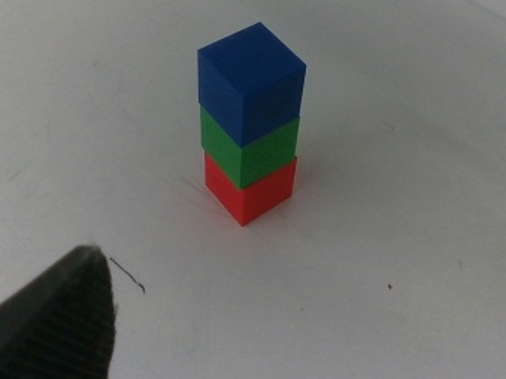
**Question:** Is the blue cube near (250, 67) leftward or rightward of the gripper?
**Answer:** Hmm, left.

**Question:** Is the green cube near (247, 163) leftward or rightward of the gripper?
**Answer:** Hmm, left.

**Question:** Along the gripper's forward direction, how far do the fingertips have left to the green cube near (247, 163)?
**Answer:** It's 319 mm.

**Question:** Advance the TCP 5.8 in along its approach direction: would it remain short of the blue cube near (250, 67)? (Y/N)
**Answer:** Y.

